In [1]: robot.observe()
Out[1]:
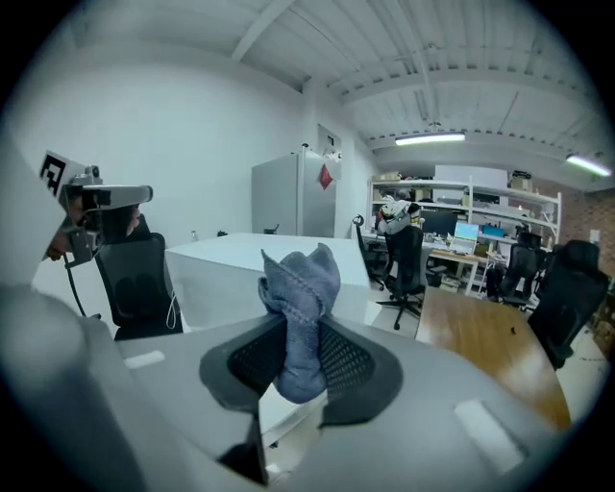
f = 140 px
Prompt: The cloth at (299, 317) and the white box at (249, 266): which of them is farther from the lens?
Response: The white box

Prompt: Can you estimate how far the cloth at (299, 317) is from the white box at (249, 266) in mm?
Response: Roughly 144 mm

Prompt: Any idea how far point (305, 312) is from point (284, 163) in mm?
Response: Roughly 1009 mm

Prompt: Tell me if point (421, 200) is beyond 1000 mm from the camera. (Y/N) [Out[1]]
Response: Y

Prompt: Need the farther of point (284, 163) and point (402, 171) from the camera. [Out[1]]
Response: Point (402, 171)

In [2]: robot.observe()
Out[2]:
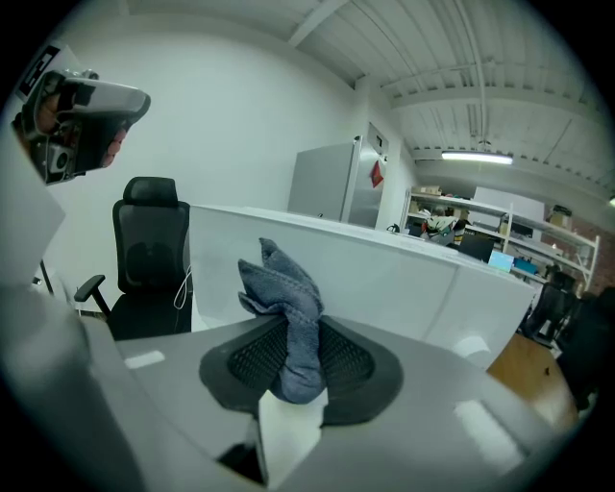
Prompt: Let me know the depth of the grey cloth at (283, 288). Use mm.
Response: Roughly 99 mm

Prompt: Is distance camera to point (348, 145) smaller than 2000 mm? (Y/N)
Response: Y

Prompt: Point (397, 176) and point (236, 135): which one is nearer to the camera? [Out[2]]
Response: Point (236, 135)

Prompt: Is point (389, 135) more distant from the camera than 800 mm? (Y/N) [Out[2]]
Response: Y

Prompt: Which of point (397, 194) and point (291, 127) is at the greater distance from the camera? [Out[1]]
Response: Point (397, 194)

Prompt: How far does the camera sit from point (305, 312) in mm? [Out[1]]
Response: Roughly 94 mm

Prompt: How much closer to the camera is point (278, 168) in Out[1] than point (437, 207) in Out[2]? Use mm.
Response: 1633 mm

